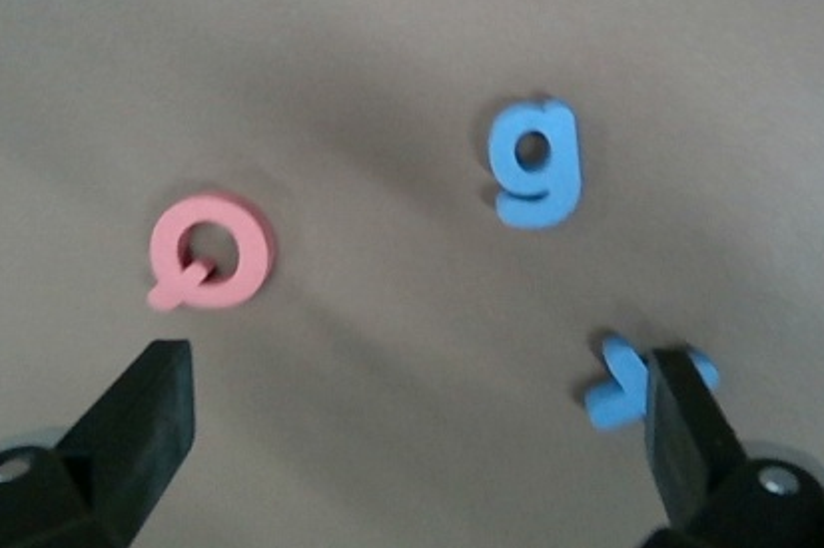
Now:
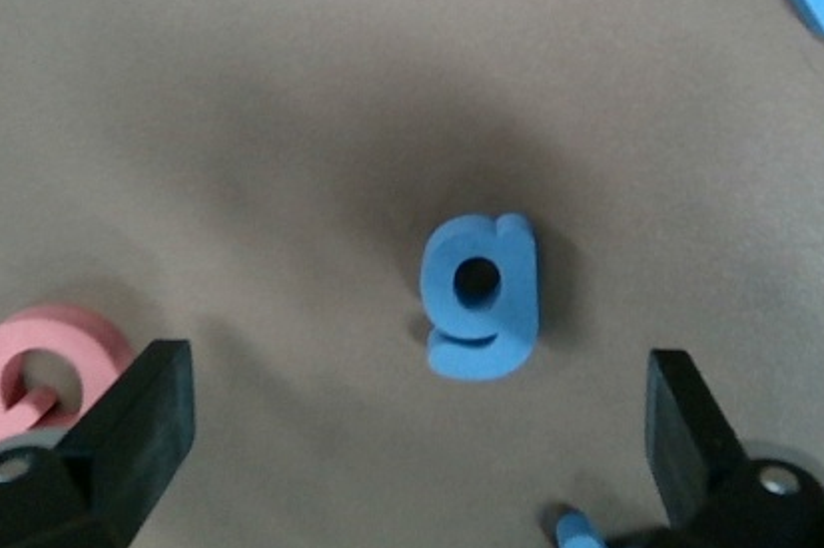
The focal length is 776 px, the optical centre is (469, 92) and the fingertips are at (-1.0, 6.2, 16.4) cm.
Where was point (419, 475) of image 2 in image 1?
[496, 311]
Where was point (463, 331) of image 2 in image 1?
[524, 189]
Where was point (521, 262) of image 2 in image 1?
[565, 132]
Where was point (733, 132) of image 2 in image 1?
[718, 26]
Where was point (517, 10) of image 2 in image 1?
out of view
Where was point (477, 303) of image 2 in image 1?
[533, 167]
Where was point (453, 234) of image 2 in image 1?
[512, 115]
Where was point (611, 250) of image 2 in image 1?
[632, 120]
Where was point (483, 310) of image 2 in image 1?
[538, 172]
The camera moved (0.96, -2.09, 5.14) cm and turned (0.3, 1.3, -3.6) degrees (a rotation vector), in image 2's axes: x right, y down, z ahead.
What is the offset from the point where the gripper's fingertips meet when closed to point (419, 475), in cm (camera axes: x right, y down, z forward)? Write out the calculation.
In image 1: (496, 311)
Lens distortion: small
Corrected for the turn = (496, 311) rotated by (-0.3, -1.3, 3.6) degrees = (464, 316)
Shift in y = 316 − 475 = -159 px
Pixels from centre = 316 − 92 = 224 px
Depth = (focal length × move down − pixels from centre × move ahead) / shift = (776 × (-2.09) − 224 × 5.14) / (-159) = (-1621.84 − 1151.36) / (-159) = -2773.2 / (-159) = 17.4 cm
Right of the camera = (x − centre x) × depth / focal length = (419 − 469) × 17.4 / 776 = -1.1 cm
Down from the camera = (y − centre y) × depth / focal length = (475 − 92) × 17.4 / 776 = 8.6 cm
From the fingertips = (right, down, depth) − fingertips = (-1.1, 8.6, 17.4) − (-1.0, 6.2, 16.4) = (-0.1, 2.4, 1.0) cm
Between the fingers? no
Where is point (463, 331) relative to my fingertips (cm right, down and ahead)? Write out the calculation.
In image 1: (524, 189)
Lens distortion: small
Corrected for the turn = (524, 189) rotated by (-0.3, -1.3, 3.6) degrees = (500, 196)
Shift in y = 196 − 331 = -135 px
Pixels from centre = 196 − 92 = 104 px
Depth = (focal length × move down − pixels from centre × move ahead) / shift = (776 × (-2.09) − 104 × 5.14) / (-135) = (-1621.84 − 534.56) / (-135) = -2156.4 / (-135) = 16.0 cm
Right of the camera = (x − centre x) × depth / focal length = (463 − 469) × 16.0 / 776 = -0.1 cm
Down from the camera = (y − centre y) × depth / focal length = (331 − 92) × 16.0 / 776 = 4.9 cm
From the fingertips = (right, down, depth) − fingertips = (-0.1, 4.9, 16.0) − (-1.0, 6.2, 16.4) = (0.9, -1.3, -0.4) cm
Between the fingers? maybe
